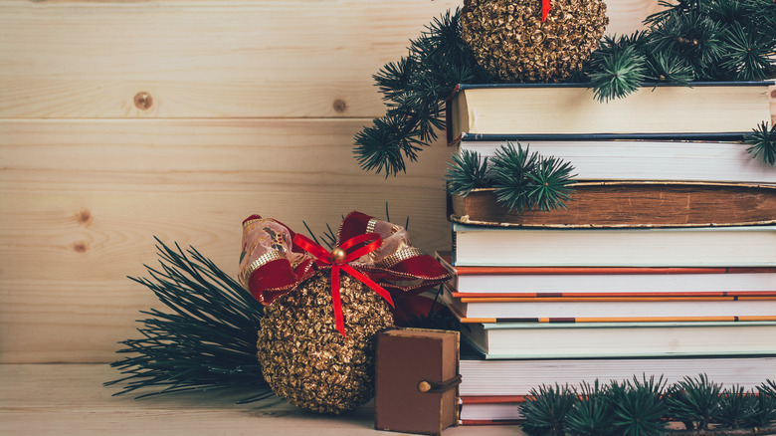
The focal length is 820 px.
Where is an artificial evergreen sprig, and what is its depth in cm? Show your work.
Location: (417, 97)
Edges: (369, 170), (459, 9)
Size in pixels = √((459 - 369)² + (170 - 9)²) = 184 px
Real size ≈ 12.7 cm
Depth = focal length × real size / size in pixels = 820 × 12.7 / 184 = 56.6 cm
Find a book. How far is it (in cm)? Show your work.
Location: (610, 114)
Edges: (446, 111), (768, 109)
Size in pixels = √((768 - 446)² + (111 - 109)²) = 322 px
Real size ≈ 19.4 cm
Depth = focal length × real size / size in pixels = 820 × 19.4 / 322 = 49.4 cm
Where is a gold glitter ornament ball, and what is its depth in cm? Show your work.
Location: (321, 345)
Edges: (296, 406), (351, 278)
Size in pixels = √((351 - 296)² + (406 - 278)²) = 139 px
Real size ≈ 8.3 cm
Depth = focal length × real size / size in pixels = 820 × 8.3 / 139 = 49.0 cm
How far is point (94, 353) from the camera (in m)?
0.657
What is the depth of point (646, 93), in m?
0.495
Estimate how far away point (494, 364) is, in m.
0.498
